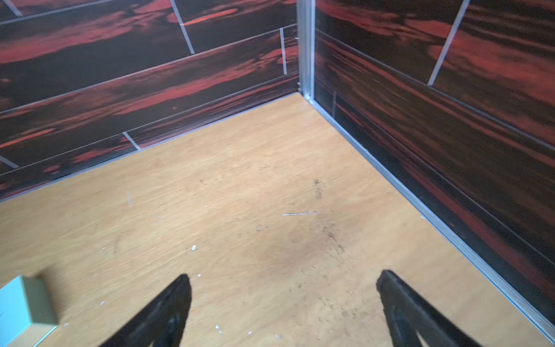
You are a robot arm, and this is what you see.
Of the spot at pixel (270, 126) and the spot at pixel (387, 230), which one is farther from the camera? spot at pixel (270, 126)
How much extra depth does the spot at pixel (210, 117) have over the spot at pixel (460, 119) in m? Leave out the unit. 0.293
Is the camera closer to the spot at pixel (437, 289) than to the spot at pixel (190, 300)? no
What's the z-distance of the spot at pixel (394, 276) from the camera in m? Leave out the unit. 0.093
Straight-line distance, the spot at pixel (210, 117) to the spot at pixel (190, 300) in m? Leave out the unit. 0.560
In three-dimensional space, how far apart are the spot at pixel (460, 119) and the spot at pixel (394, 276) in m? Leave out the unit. 0.329
